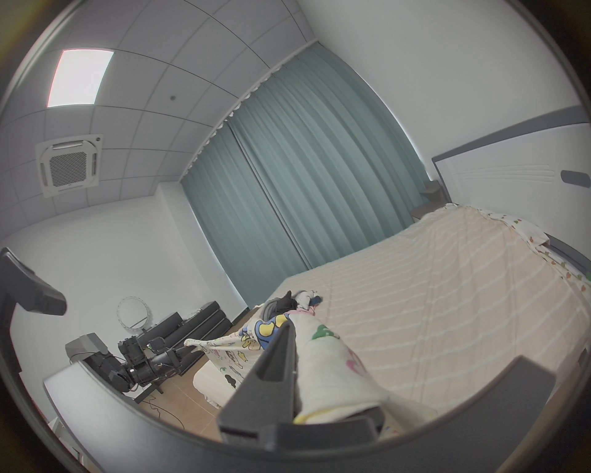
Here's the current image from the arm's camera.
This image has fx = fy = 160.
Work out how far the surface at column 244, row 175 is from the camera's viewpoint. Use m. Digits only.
2.08
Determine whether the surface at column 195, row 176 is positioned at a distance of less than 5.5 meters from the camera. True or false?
True
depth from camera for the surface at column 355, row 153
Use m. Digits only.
1.51
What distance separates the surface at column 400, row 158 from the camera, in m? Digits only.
1.37
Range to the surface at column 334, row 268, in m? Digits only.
1.45
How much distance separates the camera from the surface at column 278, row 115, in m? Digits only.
1.69
